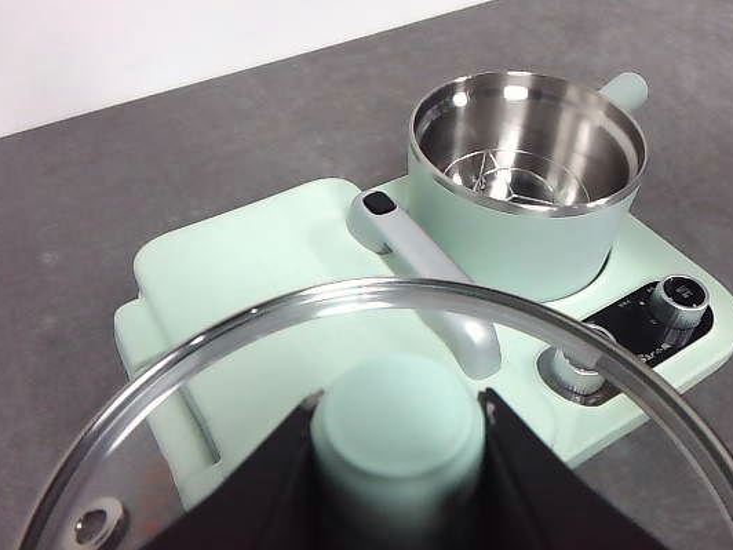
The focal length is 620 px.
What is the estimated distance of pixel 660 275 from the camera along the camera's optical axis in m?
0.440

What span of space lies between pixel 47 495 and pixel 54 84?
0.599 meters

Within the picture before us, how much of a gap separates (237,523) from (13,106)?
678 mm

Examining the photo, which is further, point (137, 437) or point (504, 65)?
point (504, 65)

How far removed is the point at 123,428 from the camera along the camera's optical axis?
0.162 meters

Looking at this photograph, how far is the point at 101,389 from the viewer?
449 millimetres

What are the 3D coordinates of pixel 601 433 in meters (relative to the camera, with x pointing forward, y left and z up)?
(0.359, -0.136, -0.092)

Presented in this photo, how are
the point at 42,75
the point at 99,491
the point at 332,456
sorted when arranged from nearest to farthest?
the point at 332,456 < the point at 99,491 < the point at 42,75

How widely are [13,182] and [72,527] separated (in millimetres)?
540

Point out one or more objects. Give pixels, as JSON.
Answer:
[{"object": "glass lid", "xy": [403, 332]}]

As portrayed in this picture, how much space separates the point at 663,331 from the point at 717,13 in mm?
650

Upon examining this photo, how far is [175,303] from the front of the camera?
387 millimetres

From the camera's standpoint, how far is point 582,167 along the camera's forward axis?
0.455 meters

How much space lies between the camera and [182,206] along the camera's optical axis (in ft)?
1.892

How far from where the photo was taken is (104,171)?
61.1 centimetres

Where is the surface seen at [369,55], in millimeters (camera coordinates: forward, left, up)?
(757, -4, 266)

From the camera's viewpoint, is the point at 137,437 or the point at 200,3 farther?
the point at 200,3

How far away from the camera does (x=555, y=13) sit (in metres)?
0.830
